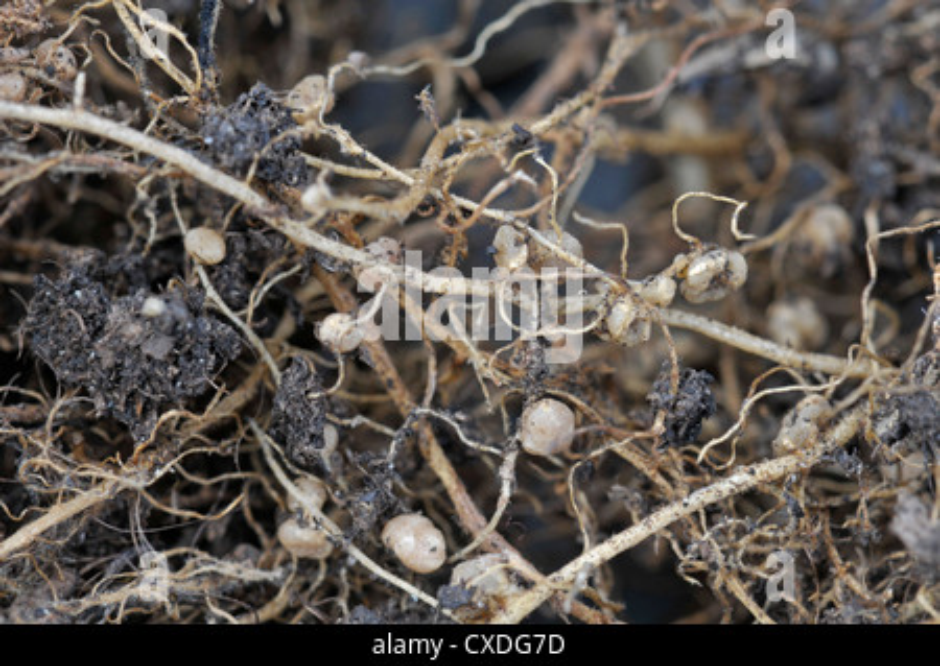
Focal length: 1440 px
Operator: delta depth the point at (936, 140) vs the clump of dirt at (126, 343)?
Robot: ~2.6cm
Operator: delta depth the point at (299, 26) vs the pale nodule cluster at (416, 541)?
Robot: ~2.7cm
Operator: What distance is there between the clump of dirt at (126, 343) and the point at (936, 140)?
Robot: ~6.3cm
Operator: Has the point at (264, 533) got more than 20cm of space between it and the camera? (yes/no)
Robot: no
